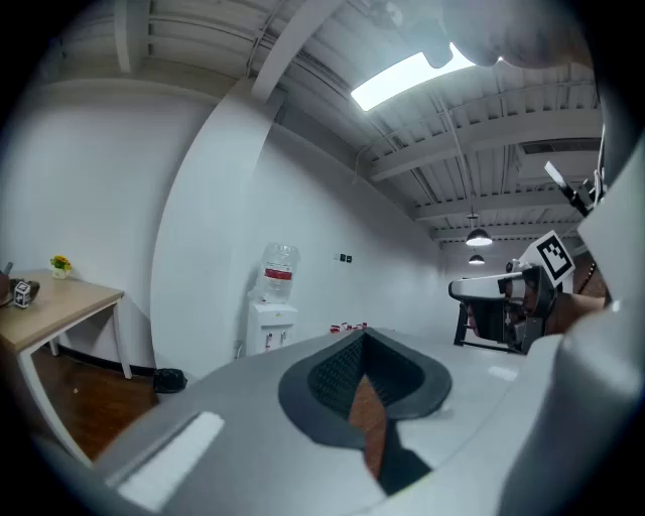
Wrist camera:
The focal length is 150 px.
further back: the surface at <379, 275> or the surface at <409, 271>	the surface at <409, 271>
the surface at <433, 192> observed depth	246 centimetres
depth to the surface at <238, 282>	119 centimetres
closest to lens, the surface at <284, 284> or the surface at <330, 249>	the surface at <284, 284>
